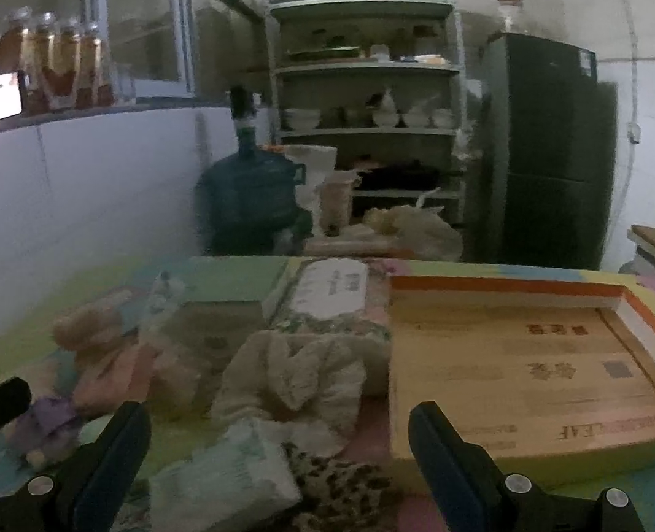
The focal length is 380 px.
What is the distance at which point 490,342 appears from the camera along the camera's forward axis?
0.313m

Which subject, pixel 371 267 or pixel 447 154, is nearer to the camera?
pixel 371 267

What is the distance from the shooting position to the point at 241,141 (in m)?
1.009

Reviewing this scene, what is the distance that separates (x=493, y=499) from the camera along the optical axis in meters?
0.064

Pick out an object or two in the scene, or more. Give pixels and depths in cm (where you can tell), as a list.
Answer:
- blue water jug [247, 191]
- shallow open cardboard box [554, 375]: 26.4 cm
- pale green folded cloth [223, 485]: 14.8 cm

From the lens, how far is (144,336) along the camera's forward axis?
269 millimetres

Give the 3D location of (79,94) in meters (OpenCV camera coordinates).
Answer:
(-0.396, -0.299, 0.482)

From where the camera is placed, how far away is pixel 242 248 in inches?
42.33

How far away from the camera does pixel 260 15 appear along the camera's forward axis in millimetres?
1815

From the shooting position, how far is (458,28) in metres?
1.566

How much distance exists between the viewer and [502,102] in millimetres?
1629

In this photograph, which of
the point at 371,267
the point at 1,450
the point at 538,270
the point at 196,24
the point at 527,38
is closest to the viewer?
the point at 1,450

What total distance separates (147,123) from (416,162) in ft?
5.321

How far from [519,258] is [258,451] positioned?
1990 mm

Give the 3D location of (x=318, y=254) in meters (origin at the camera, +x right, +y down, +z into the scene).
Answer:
(-0.026, -0.033, 1.068)

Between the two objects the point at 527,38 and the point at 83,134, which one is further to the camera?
the point at 527,38

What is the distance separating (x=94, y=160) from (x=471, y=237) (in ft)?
6.642

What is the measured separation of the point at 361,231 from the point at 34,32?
1170 mm
